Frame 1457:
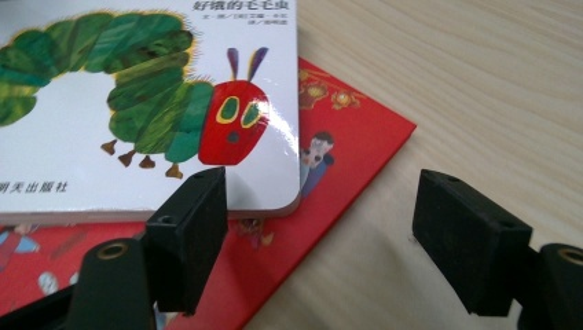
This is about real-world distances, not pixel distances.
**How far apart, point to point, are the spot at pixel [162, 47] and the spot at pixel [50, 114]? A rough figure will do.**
About 5 centimeters.

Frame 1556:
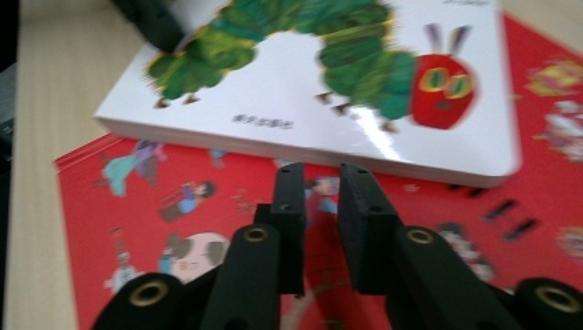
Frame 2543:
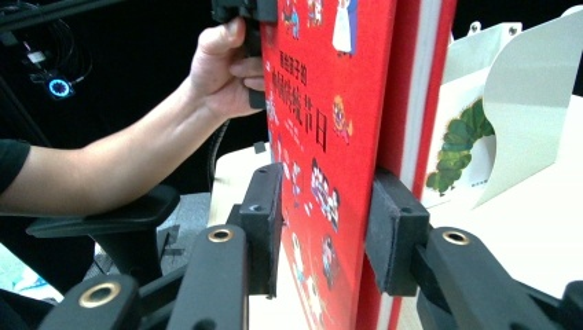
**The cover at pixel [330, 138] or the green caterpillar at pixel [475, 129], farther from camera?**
The green caterpillar.

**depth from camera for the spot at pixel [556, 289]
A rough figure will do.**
About 23 centimeters.

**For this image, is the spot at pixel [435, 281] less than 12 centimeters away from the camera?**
Yes.

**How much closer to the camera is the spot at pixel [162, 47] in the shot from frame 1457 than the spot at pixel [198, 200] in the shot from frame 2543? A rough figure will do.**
156 centimeters.

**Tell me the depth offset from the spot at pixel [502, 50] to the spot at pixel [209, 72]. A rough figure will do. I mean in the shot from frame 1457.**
About -4 centimeters.

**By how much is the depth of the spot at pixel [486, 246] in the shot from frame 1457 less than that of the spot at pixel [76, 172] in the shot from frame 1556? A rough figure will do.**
8 centimeters.

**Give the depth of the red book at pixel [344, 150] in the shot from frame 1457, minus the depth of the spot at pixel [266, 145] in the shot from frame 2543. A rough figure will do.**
-44 centimeters.

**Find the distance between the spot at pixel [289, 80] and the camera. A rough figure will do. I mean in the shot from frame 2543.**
About 18 centimeters.

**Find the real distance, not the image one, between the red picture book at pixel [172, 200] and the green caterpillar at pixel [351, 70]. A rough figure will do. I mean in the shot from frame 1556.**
About 10 centimeters.

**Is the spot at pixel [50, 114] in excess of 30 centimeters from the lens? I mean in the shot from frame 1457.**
No.

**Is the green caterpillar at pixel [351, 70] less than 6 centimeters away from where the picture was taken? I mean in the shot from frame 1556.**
No.

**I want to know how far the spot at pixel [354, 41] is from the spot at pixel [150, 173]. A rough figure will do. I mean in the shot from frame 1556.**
About 12 centimeters.

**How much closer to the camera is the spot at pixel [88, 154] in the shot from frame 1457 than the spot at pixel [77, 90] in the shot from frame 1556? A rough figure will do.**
9 centimeters.

